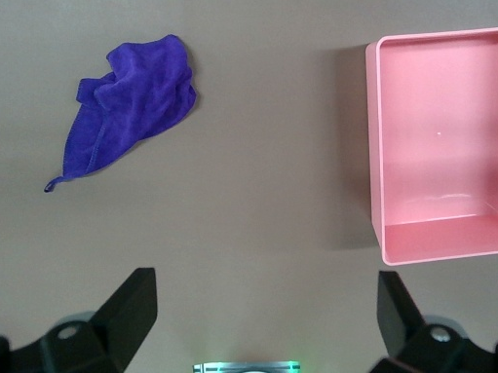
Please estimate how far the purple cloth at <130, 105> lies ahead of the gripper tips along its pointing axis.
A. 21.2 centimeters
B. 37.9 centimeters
B
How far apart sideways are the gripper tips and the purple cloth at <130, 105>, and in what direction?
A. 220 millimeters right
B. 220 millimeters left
B
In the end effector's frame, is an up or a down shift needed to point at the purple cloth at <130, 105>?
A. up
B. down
A
